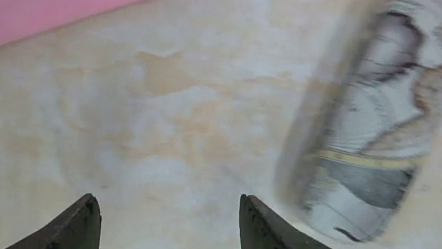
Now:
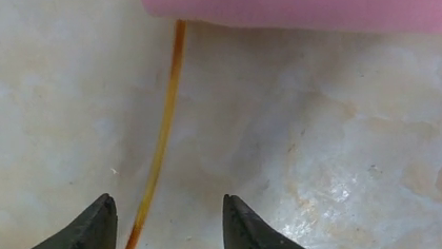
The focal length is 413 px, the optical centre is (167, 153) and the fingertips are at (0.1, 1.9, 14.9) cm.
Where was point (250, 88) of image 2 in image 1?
[24, 81]
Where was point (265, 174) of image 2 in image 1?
[55, 124]
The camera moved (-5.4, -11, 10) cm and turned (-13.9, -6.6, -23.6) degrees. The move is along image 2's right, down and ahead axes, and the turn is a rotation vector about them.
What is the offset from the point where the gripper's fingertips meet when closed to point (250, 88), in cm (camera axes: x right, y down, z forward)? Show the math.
Same point in image 1: (24, 81)
Lens distortion: small
Without the rotation = (24, 81) rotated by (13.9, 6.6, 23.6) degrees = (128, -69)
Shift in y = -69 − 88 = -157 px
Pixels from centre = -69 − 153 = -222 px
Depth = (focal length × move down − pixels from centre × move ahead) / shift = (413 × (-11) − (-222) × 10) / (-157) = (-4543 − (-2220)) / (-157) = -2323 / (-157) = 14.8 cm
Right of the camera = (x − centre x) × depth / focal length = (250 − 167) × 14.8 / 413 = 3.0 cm
Down from the camera = (y − centre y) × depth / focal length = (88 − 153) × 14.8 / 413 = -2.3 cm
From the fingertips = (right, down, depth) − fingertips = (3.0, -2.3, 14.8) − (0.1, 1.9, 14.9) = (2.9, -4.2, -0.1) cm
Would closing now pinch that exact spot? no
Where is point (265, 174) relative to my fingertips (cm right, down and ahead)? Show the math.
Same point in image 1: (55, 124)
Lens distortion: small
Without the rotation = (55, 124) rotated by (13.9, 6.6, 23.6) degrees = (141, -11)
Shift in y = -11 − 174 = -185 px
Pixels from centre = -11 − 153 = -164 px
Depth = (focal length × move down − pixels from centre × move ahead) / shift = (413 × (-11) − (-164) × 10) / (-185) = (-4543 − (-1640)) / (-185) = -2903 / (-185) = 15.7 cm
Right of the camera = (x − centre x) × depth / focal length = (265 − 167) × 15.7 / 413 = 3.7 cm
Down from the camera = (y − centre y) × depth / focal length = (174 − 153) × 15.7 / 413 = 0.8 cm
From the fingertips = (right, down, depth) − fingertips = (3.7, 0.8, 15.7) − (0.1, 1.9, 14.9) = (3.6, -1.1, 0.8) cm
Would closing now pinch that exact spot? maybe
